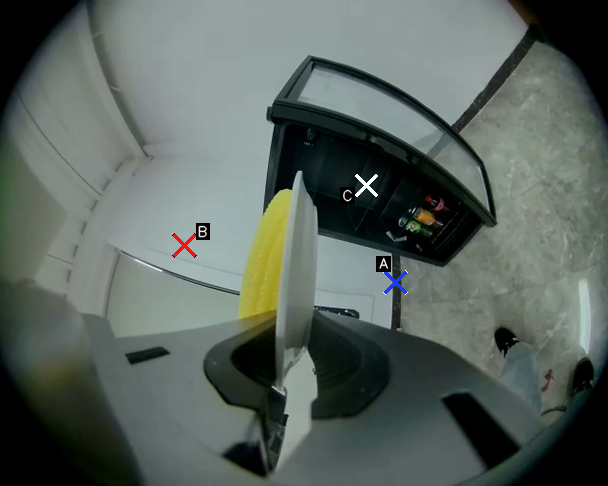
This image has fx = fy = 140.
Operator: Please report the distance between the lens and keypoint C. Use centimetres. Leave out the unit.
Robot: 68.0
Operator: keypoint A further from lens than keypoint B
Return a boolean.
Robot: True
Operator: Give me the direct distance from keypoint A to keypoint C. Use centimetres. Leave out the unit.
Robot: 79.4
